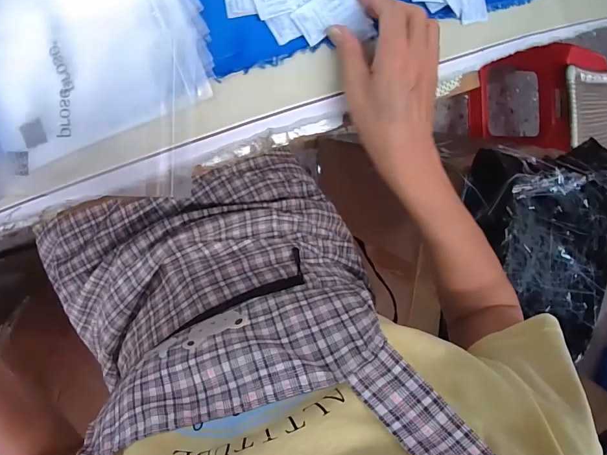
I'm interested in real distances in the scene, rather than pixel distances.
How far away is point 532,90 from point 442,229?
4.593 ft

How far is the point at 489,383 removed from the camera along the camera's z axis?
233 mm

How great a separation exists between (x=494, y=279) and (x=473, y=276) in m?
0.026

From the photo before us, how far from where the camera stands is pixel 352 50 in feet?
0.994

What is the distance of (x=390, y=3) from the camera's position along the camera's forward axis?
27.5 cm

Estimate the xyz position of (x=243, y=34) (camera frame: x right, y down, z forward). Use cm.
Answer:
(-4.3, -15.9, 30.0)

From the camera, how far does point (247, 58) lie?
1.006ft

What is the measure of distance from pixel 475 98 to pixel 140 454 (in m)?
1.164

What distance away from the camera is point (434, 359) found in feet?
0.854

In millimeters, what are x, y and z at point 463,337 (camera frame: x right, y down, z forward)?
(193, 125, 425)

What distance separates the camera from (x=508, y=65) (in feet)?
4.310

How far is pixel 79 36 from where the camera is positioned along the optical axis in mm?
254

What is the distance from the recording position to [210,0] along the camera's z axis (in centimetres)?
28.3

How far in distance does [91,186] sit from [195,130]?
0.326ft

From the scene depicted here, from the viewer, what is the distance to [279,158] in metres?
0.512

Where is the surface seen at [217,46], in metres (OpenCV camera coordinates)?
(-0.064, -0.148, 0.296)
